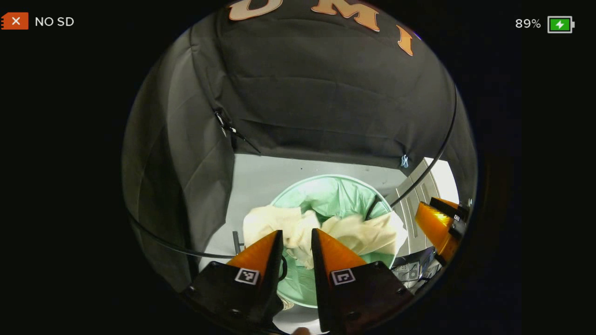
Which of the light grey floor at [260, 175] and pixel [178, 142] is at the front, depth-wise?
pixel [178, 142]
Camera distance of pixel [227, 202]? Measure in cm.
around 84.2 centimetres
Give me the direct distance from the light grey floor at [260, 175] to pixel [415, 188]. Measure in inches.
around 34.9 inches
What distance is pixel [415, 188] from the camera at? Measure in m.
around 0.491 metres
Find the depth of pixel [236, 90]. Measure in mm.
around 597 millimetres
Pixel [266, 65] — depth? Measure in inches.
around 18.8 inches
